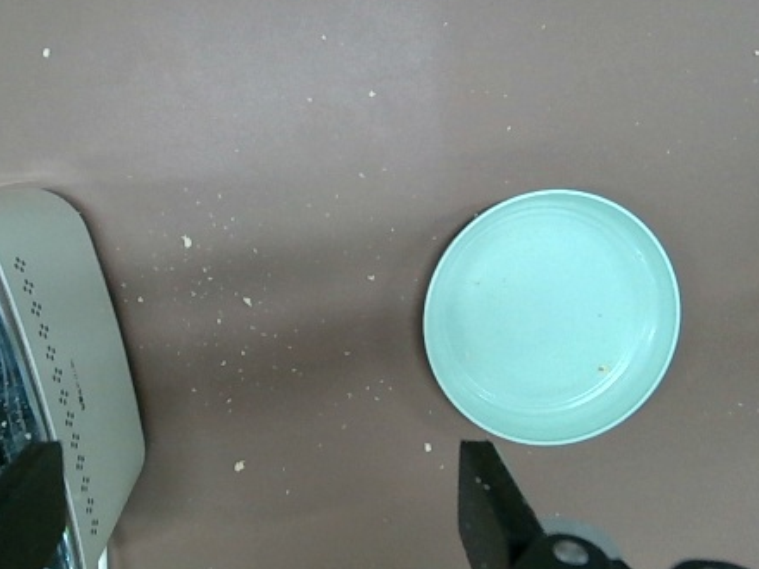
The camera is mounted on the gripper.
Input: Would a gripper starting at the left edge of the image have less or more risk of hitting the plate at x=551, y=314 than one at the right edge?
Output: less
Input: If the gripper is at the image centre, which way, left or right, must it move in the image to reach the plate at x=551, y=314?
Output: right
